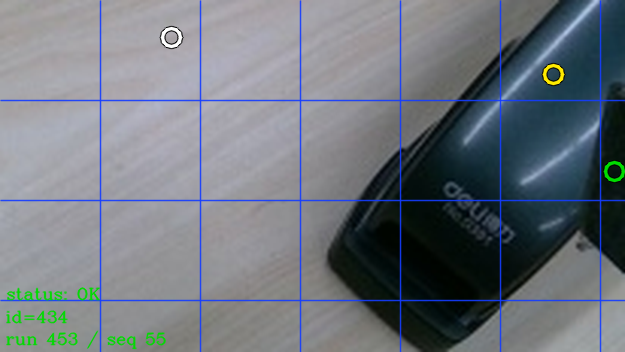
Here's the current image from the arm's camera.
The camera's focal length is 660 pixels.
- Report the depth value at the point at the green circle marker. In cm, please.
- about 9.6 cm
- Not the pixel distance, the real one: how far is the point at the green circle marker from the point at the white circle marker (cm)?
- about 17.4 cm
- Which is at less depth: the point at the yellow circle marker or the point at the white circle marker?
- the point at the yellow circle marker
